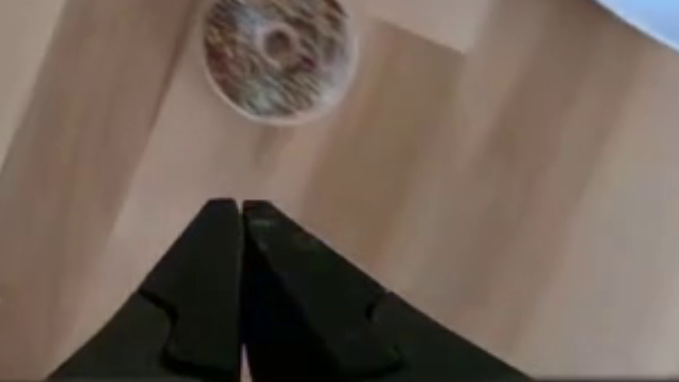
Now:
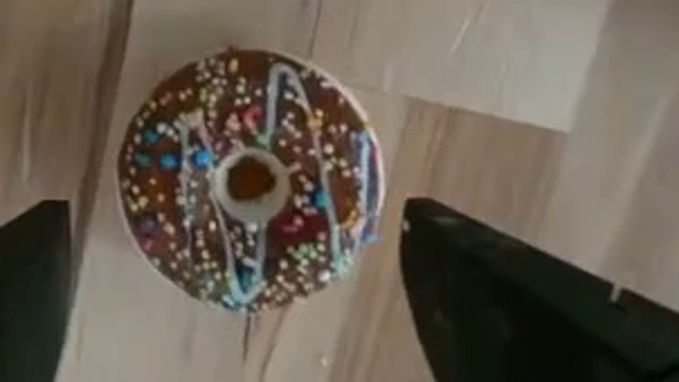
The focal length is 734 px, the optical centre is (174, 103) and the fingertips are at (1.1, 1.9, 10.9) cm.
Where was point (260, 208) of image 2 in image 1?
[282, 51]
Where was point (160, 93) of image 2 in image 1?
out of view
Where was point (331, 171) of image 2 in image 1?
[325, 36]
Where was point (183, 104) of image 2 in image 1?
out of view
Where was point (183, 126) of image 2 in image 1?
out of view
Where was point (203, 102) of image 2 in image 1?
out of view
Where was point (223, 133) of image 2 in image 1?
[268, 7]
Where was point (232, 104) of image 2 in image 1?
out of view
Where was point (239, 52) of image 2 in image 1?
out of view
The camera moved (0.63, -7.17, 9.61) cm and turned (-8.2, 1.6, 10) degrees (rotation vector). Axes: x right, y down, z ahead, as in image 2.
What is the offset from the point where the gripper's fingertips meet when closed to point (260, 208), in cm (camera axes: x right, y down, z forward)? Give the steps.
Same point in image 1: (282, 51)
Lens distortion: small
Corrected for the turn = (282, 51) rotated by (8.2, -1.6, -10) degrees = (243, -72)
Shift in y = -72 - 208 = -280 px
Pixels from centre = -72 - 103 = -175 px
Depth = (focal length × move down - pixels from centre × move ahead) / shift = (734 × (-7.17) - (-175) × 9.61) / (-280) = (-5262.78 - (-1681.75)) / (-280) = -3581.03 / (-280) = 12.8 cm
Right of the camera = (x - centre x) × depth / focal length = (260 - 174) × 12.8 / 734 = 1.5 cm
Down from the camera = (y - centre y) × depth / focal length = (208 - 103) × 12.8 / 734 = 1.8 cm
Offset = (right, down, depth) - fingertips = (1.5, 1.8, 12.8) - (1.1, 1.9, 10.9) = (0.4, -0.1, 1.9) cm
Between the fingers? no
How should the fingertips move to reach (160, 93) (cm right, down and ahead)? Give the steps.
Same point in image 1: out of view, so can't triangulate
Estimated depth ≈ 12.9 cm
Right of the camera = (x - centre x) × depth / focal length = (160 - 174) × 12.9 / 734 = -0.2 cm
Down from the camera = (y - centre y) × depth / focal length = (93 - 103) × 12.9 / 734 = -0.2 cm
Offset = (right, down, depth) - fingertips = (-0.2, -0.2, 12.9) - (1.1, 1.9, 10.9) = (-1.3, -2.1, 2.0) cm
Between the fingers? no
